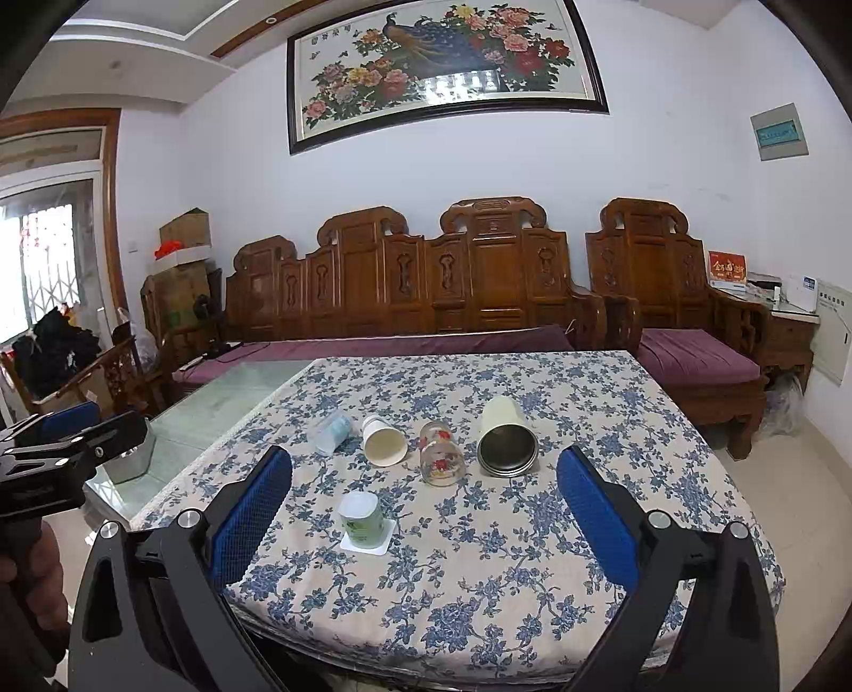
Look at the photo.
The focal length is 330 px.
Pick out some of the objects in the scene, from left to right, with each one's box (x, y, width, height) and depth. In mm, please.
- floral tablecloth: [134, 352, 650, 336]; 298 mm
- cardboard box: [143, 261, 67, 72]; 1627 mm
- cardboard box: [160, 208, 51, 40]; 1747 mm
- wooden sofa: [226, 197, 412, 153]; 1507 mm
- white paper cup: [338, 491, 46, 57]; 341 mm
- white square coaster: [340, 518, 56, 37]; 395 mm
- white paper cup: [362, 414, 46, 53]; 515 mm
- clear glass cup: [418, 420, 37, 30]; 502 mm
- clear glass cup: [420, 439, 46, 48]; 463 mm
- white paper cup: [477, 396, 61, 81]; 483 mm

